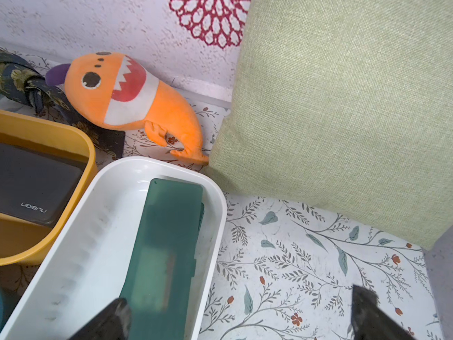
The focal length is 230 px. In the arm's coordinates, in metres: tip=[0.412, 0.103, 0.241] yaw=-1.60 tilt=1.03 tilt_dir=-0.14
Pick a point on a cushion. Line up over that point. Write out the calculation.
Cushion: at (377, 104)
Spot straight below the gripper: (207, 327)
Offset right in the image ~ 0.155 m
Offset up in the image ~ 0.192 m
Image right, in the arm's axes = (cos(yaw), sin(yaw)) = (cos(-1.60), sin(-1.60)) = (-0.029, -1.000)
Image up, in the arm's axes = (-sin(yaw), cos(yaw)) = (1.000, -0.029)
Move = offset right * image right + offset up * image up = 0.155 * (-0.029, -1.000) + 0.192 * (1.000, -0.029) = (0.188, -0.161) m
New position = tip + move = (0.412, 0.103) + (0.188, -0.161) = (0.600, -0.058) m
Distance to move = sqrt(0.188**2 + (-0.161)**2) = 0.248 m
Lined up already (within 0.02 m)? 0.248 >= 0.02, so no
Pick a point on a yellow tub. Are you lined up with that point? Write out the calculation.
Yellow tub: at (4, 121)
Spot straight below the gripper: (207, 327)
Offset right in the image ~ -0.285 m
Offset up in the image ~ 0.210 m
Image right, in the arm's axes = (cos(yaw), sin(yaw)) = (cos(-1.60), sin(-1.60)) = (-0.029, -1.000)
Image up, in the arm's axes = (-sin(yaw), cos(yaw)) = (1.000, -0.029)
Move = offset right * image right + offset up * image up = -0.285 * (-0.029, -1.000) + 0.210 * (1.000, -0.029) = (0.218, 0.279) m
New position = tip + move = (0.412, 0.103) + (0.218, 0.279) = (0.630, 0.382) m
Distance to move = sqrt(0.218**2 + 0.279**2) = 0.354 m
Lined up (within 0.02 m)? 0.354 >= 0.02, so no
